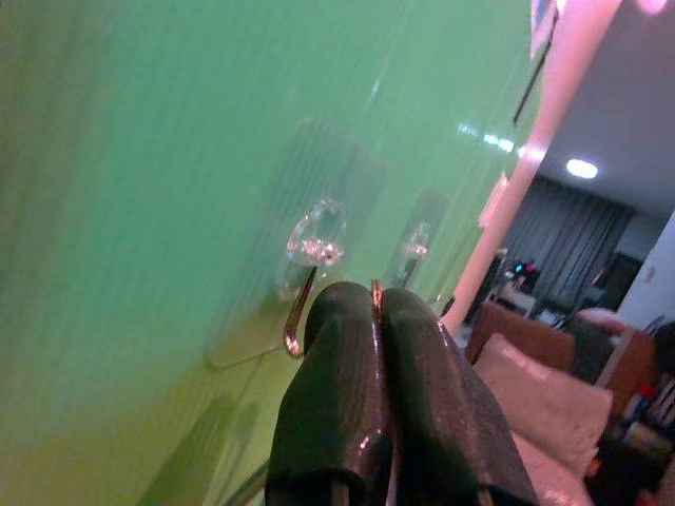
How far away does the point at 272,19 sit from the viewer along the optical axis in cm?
7.0

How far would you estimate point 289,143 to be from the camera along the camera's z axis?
0.289ft

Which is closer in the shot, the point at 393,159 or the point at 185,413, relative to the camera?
the point at 185,413

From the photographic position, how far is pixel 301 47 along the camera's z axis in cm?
7.9

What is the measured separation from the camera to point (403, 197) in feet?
0.52

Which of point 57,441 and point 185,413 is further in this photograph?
point 185,413

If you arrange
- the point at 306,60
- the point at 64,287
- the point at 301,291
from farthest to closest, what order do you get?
the point at 301,291, the point at 306,60, the point at 64,287

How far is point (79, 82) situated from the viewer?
0.05 meters

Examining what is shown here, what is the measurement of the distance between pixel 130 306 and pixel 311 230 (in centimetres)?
5.1

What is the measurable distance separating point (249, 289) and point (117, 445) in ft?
0.13

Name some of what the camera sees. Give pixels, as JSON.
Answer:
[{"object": "key ring", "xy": [374, 292]}, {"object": "clear adhesive hook", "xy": [308, 253]}]

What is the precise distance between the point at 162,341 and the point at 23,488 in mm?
30

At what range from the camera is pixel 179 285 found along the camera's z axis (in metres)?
0.08

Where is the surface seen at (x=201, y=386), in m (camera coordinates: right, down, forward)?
(-0.032, 0.031, 0.099)

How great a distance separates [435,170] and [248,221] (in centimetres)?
11.3

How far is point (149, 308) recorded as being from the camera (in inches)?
2.92

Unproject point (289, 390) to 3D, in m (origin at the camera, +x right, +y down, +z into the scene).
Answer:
(-0.008, 0.023, 0.070)

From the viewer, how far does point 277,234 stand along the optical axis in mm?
99
